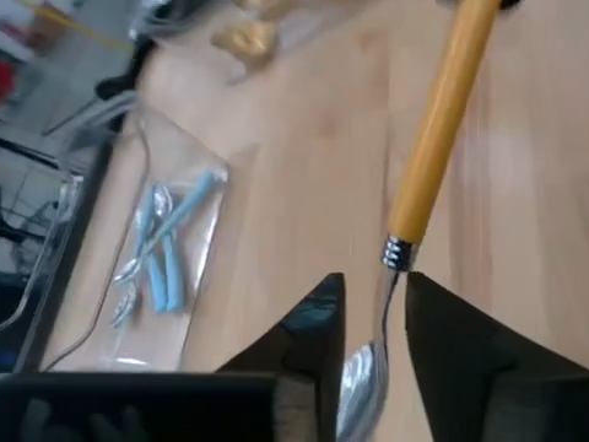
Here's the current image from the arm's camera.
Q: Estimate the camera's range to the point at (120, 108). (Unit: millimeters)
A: ~686 mm.
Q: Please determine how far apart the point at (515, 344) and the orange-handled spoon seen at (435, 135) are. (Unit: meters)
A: ~0.059 m.
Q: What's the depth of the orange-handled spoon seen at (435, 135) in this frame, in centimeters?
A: ~10.2 cm.
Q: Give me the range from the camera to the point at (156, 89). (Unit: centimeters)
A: ~63.9 cm.
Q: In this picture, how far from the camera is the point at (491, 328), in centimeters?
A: ~6.9 cm.
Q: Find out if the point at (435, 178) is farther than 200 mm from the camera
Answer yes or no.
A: No.
